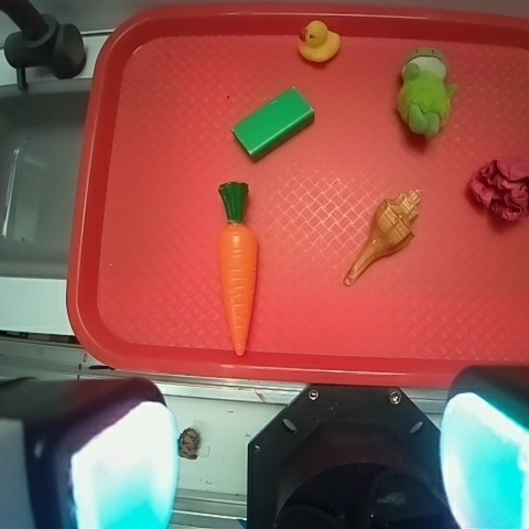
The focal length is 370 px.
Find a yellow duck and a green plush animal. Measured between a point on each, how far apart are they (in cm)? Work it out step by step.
Yellow duck: at (316, 41), depth ≈ 27.0 cm
Green plush animal: at (427, 95), depth ≈ 24.4 cm
Gap in the image plane ≈ 9.2 cm
Depth gap = 27.0 - 24.4 = 2.6 cm
Distance = √(gap in the image plane² + depth gap²) = √(9.2² + 2.6²) = 9.6 cm
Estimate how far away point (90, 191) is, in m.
0.267
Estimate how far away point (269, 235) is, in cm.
26.7
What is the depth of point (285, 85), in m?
0.279
